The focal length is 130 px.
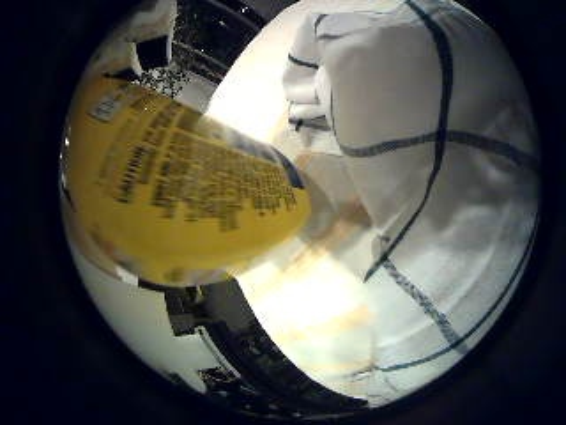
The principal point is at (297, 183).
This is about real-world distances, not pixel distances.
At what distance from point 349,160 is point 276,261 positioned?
0.390 feet

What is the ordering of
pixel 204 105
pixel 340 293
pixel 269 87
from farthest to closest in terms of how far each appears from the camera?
1. pixel 204 105
2. pixel 269 87
3. pixel 340 293

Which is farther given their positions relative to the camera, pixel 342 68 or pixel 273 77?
pixel 273 77

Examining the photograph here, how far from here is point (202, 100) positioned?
185.3 centimetres

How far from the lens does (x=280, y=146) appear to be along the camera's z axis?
0.488ft

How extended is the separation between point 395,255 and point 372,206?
2.8cm

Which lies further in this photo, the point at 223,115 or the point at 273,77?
the point at 223,115

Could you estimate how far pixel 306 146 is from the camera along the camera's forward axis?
122 millimetres

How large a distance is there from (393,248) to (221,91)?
765 millimetres

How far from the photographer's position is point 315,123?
0.109 meters

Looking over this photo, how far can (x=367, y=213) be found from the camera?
8.3cm

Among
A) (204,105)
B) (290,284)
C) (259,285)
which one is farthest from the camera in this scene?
(204,105)

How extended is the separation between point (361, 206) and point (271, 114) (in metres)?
0.165

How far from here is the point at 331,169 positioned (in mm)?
105

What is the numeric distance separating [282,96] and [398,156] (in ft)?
0.588

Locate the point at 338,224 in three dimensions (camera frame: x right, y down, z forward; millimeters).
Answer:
(27, 35, 92)

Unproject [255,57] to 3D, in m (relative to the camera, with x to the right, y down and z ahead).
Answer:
(-0.159, -0.406, 0.348)

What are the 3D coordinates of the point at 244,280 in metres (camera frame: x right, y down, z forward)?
(-0.076, 0.141, 0.141)

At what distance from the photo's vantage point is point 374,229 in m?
0.077

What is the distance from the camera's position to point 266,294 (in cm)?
11.7

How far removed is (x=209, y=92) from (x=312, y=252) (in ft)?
9.583

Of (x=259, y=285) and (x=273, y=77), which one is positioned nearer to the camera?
(x=259, y=285)

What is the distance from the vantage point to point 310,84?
0.315 feet
